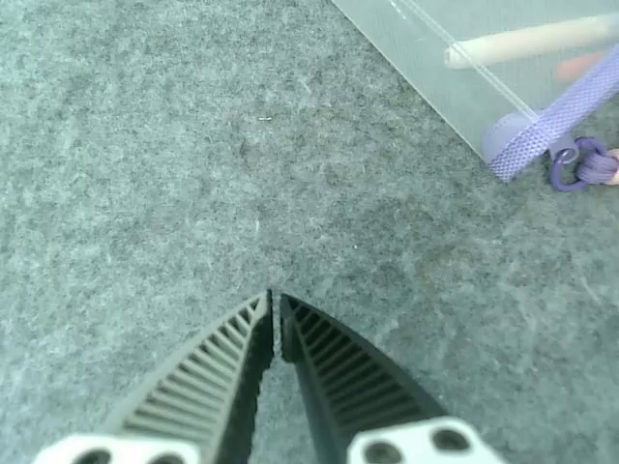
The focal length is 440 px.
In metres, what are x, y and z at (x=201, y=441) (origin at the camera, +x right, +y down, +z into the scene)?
(-0.019, 0.037, 0.077)

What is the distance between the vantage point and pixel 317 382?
9.5 centimetres

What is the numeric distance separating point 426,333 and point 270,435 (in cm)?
6.3

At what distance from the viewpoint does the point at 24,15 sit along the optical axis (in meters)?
0.187

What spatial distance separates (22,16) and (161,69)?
67 mm

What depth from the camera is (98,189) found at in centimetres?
16.5

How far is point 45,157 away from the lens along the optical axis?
6.61 inches

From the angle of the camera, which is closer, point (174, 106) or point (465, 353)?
point (465, 353)

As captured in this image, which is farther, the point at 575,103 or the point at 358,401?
the point at 575,103

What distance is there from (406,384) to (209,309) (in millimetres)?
83

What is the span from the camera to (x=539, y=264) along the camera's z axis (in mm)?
166

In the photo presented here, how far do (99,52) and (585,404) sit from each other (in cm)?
23.0

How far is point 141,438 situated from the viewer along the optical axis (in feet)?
0.250

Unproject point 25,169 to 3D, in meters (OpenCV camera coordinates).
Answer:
(-0.107, -0.024, 0.166)

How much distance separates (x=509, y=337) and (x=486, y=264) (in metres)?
0.027

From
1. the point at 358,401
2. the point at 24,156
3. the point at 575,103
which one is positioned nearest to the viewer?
the point at 358,401

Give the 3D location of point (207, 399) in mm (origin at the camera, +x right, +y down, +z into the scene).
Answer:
(-20, 34, 88)

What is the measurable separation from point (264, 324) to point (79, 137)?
0.366 feet

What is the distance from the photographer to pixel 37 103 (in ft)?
0.573

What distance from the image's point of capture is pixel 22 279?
0.153 metres

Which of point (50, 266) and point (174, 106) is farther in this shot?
point (174, 106)

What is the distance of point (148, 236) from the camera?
0.161 m

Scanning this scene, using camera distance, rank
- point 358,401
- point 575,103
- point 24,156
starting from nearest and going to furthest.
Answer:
point 358,401 → point 575,103 → point 24,156
